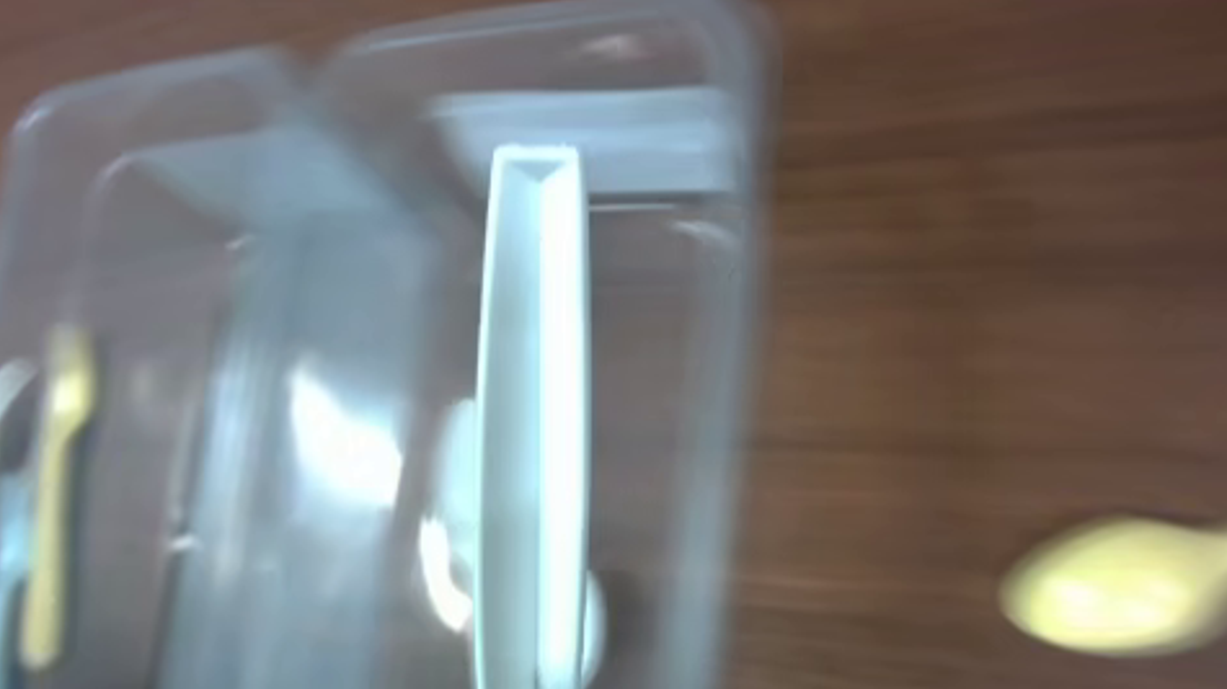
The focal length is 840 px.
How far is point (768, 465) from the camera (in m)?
0.279
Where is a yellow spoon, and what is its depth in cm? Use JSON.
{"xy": [1135, 587], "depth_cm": 22.7}
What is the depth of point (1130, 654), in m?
0.233
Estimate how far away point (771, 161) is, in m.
0.297
